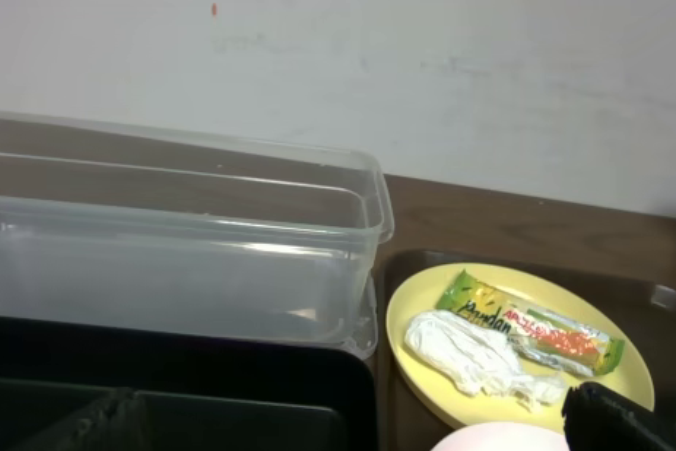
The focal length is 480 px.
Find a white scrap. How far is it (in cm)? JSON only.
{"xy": [476, 355], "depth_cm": 30.9}
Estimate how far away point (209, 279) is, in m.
0.307
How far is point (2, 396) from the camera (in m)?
0.267
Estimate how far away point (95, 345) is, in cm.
27.2
